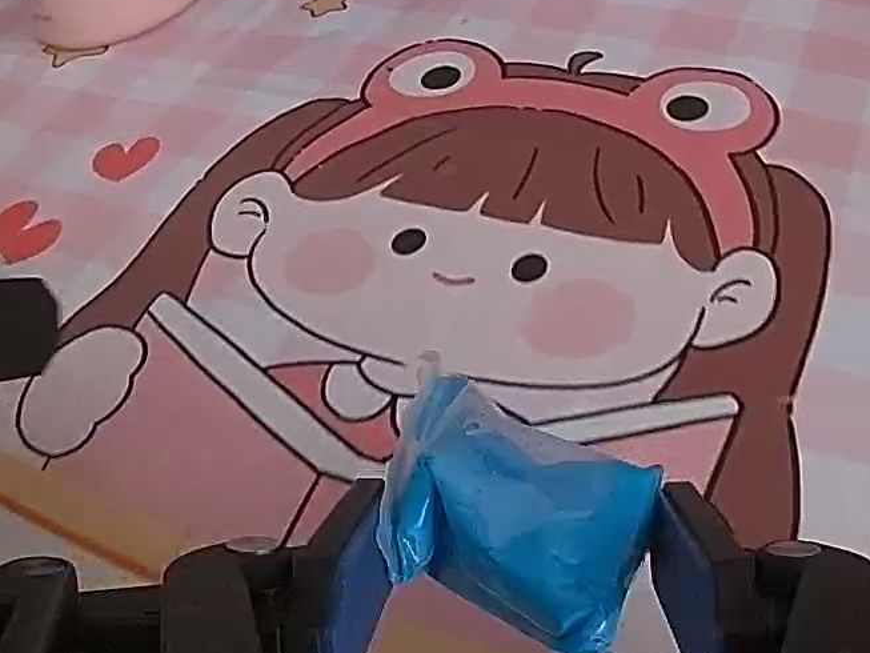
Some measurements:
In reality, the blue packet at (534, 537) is 4 centimetres wide.
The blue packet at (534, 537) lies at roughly 13 centimetres from the camera.
